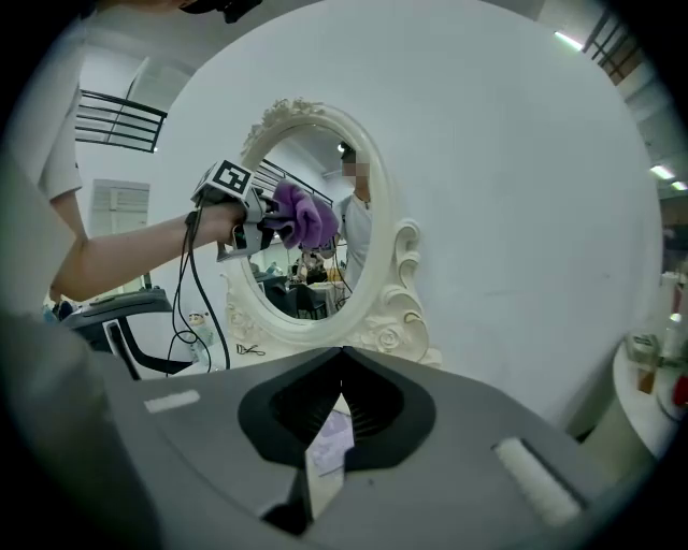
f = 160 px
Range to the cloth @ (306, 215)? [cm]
33.0
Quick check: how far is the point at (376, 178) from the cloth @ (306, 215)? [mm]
160
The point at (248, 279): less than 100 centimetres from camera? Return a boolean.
True
